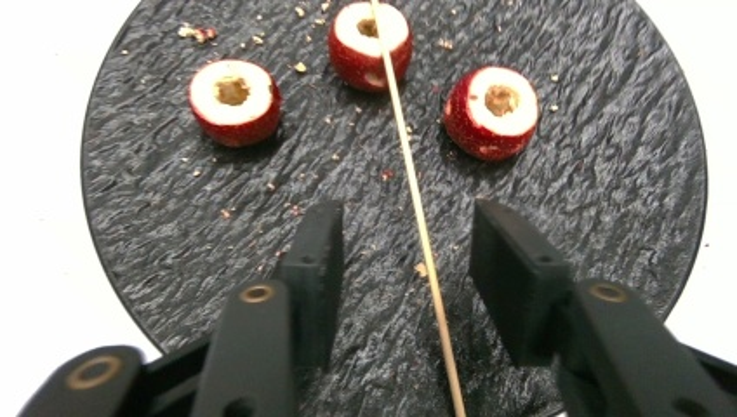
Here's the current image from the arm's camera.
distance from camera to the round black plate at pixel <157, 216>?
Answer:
The distance between the camera and the round black plate at pixel <157, 216> comes out to 4.7 inches.
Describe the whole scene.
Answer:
Three red-skinned pieces with pale, hollowed tops sit on a round, dark, textured surface scattered with small crumbs. A long, thin, light-coloured stick runs across the surface, passing over one of the pieces. Two dark gripper fingers reach in from the bottom, and the background is white.
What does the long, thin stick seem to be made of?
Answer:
It seems to be made of wood or bamboo.
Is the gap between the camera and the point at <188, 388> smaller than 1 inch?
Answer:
nope
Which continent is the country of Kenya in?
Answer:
Africa
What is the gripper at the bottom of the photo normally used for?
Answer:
Grasping and holding objects
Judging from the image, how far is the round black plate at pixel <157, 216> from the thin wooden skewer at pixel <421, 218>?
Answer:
Between the round black plate at pixel <157, 216> and the thin wooden skewer at pixel <421, 218>, the distance is 3.3 inches.
